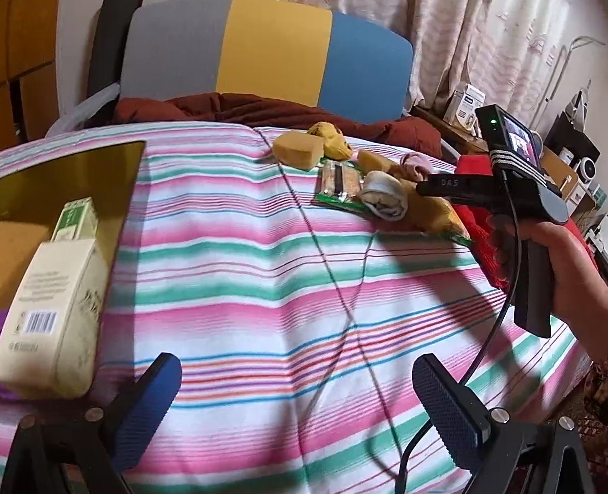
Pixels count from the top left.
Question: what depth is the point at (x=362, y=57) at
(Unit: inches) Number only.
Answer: 34.7

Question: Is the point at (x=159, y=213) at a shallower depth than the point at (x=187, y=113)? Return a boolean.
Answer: true

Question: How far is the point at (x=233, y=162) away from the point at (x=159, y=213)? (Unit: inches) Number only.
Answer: 5.4

